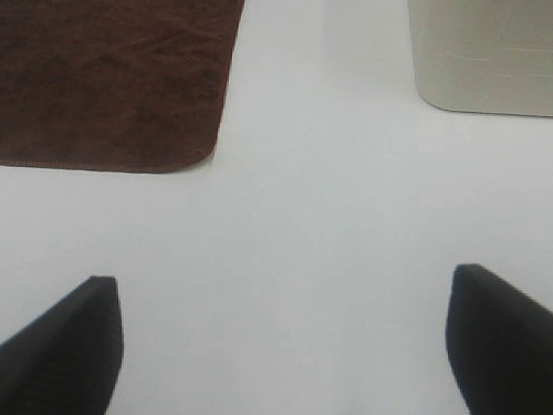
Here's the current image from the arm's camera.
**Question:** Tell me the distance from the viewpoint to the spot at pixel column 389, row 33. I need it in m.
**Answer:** About 0.537 m

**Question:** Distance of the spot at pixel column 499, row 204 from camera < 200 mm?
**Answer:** Nope

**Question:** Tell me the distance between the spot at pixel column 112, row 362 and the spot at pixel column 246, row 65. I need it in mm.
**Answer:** About 425 mm

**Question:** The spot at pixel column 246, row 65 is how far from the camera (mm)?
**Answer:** About 508 mm

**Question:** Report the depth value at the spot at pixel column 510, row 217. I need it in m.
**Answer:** About 0.414 m

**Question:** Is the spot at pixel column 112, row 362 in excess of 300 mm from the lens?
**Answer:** Nope

